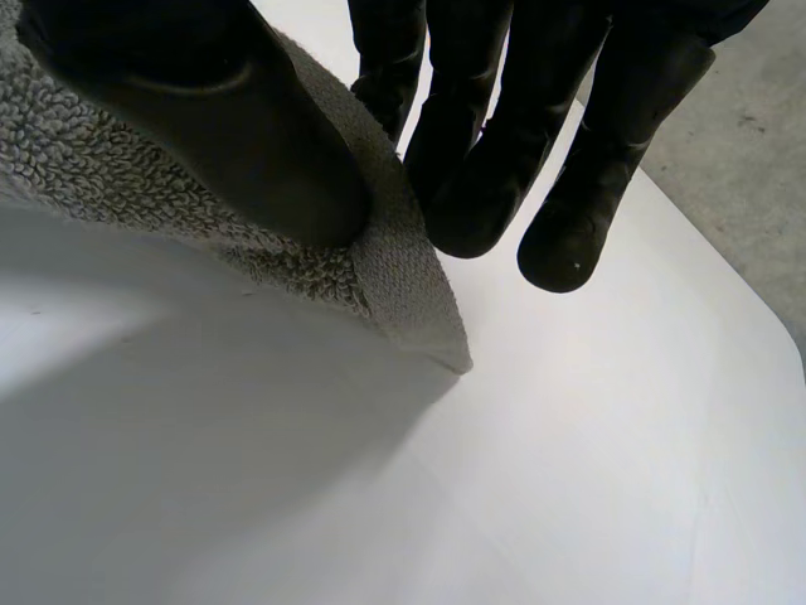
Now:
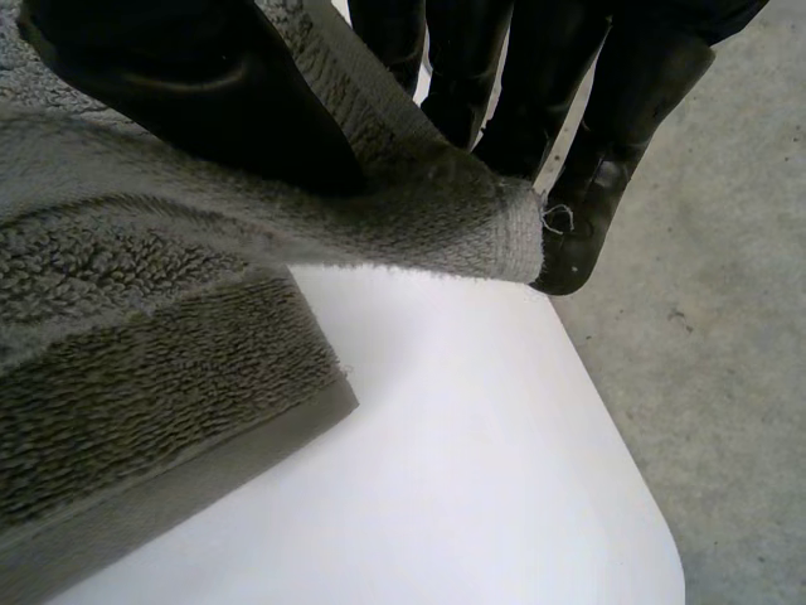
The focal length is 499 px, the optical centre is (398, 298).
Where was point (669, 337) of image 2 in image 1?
[742, 143]
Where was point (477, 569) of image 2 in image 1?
[616, 325]
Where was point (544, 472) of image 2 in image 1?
[650, 270]
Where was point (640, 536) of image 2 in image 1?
[749, 320]
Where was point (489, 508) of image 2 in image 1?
[613, 290]
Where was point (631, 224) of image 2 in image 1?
hidden
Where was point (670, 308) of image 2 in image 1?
[738, 115]
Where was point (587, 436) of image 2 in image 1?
[682, 248]
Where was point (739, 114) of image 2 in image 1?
out of view
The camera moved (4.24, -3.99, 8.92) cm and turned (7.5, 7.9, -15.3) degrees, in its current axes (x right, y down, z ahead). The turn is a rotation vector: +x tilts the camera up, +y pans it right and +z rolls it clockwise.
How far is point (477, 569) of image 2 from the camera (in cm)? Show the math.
Same point in image 1: (616, 325)
Lens distortion: small
Without the rotation = (616, 325) rotated by (-7.5, -7.9, 15.3) degrees = (520, 434)
Disparity in y = 434 − 569 = -135 px
Pixels from centre = 434 − 298 = 136 px
Depth = (focal length × move down − pixels from centre × move ahead) ÷ disparity = (499 × (-3.99) − 136 × 8.92) ÷ (-135) = (-1991.01 − 1213.12) ÷ (-135) = -3204.13 ÷ (-135) = 23.7 cm
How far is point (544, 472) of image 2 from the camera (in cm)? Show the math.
Same point in image 1: (650, 270)
Lens distortion: small
Without the rotation = (650, 270) rotated by (-7.5, -7.9, 15.3) degrees = (561, 390)
Disparity in y = 390 − 472 = -82 px
Pixels from centre = 390 − 298 = 92 px
Depth = (focal length × move down − pixels from centre × move ahead) ÷ disparity = (499 × (-3.99) − 92 × 8.92) ÷ (-82) = (-1991.01 − 820.64) ÷ (-82) = -2811.65 ÷ (-82) = 34.3 cm
